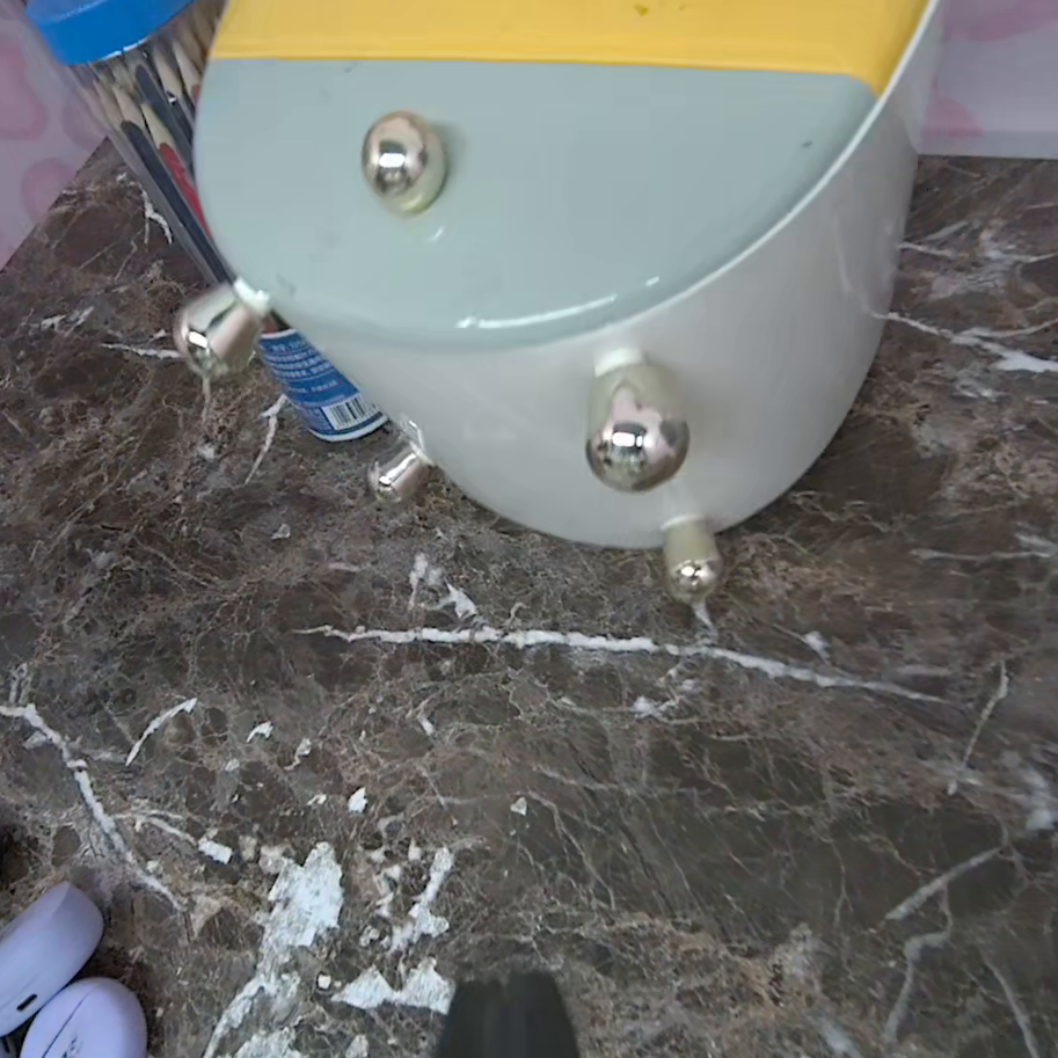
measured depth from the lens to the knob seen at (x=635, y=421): 0.188 meters.
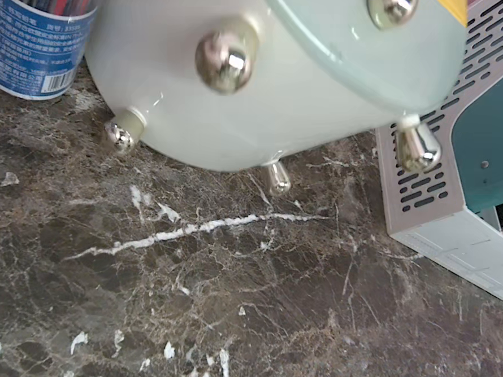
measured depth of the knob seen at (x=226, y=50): 0.162 meters.
